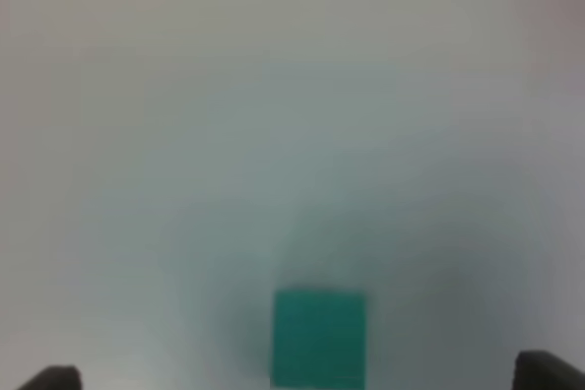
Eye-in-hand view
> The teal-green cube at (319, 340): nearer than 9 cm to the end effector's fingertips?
no
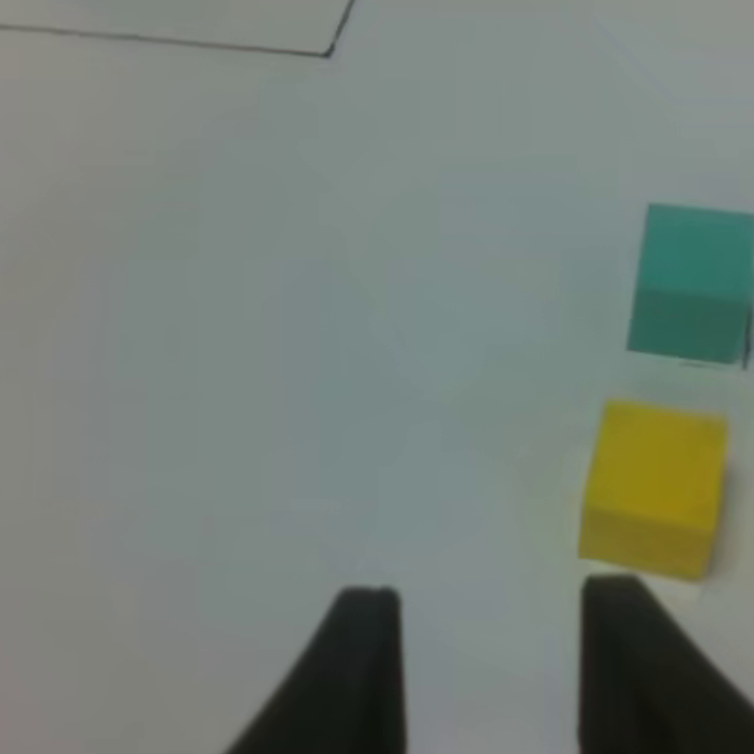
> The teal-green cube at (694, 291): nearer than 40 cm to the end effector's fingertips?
yes
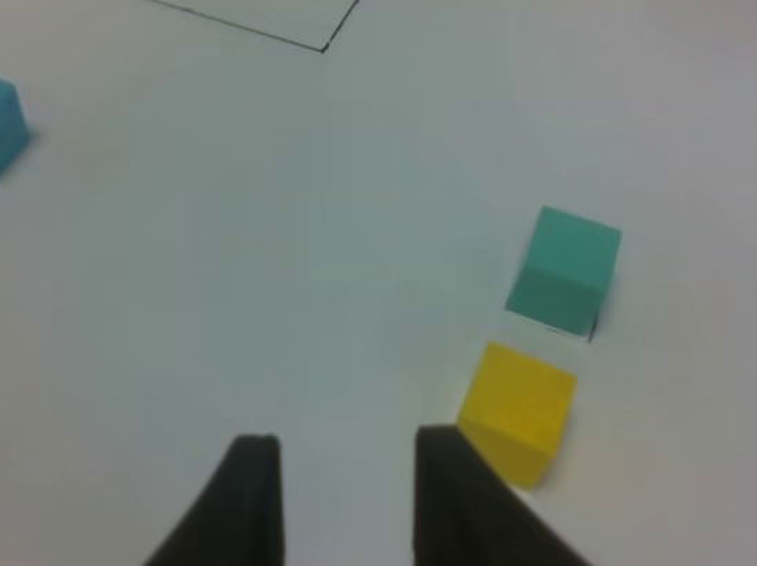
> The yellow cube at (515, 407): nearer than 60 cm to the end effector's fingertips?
yes
